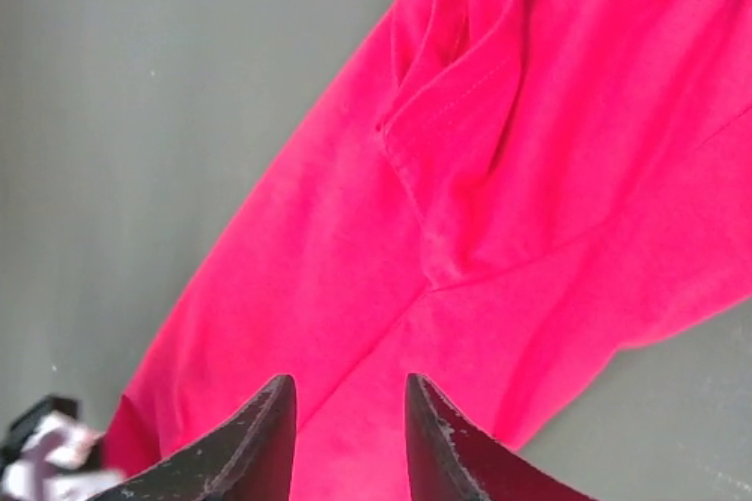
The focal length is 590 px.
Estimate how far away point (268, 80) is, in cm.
29.7
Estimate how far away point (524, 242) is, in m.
0.246
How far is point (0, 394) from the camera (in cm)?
45.8
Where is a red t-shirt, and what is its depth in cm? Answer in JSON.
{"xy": [560, 211], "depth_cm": 23.9}
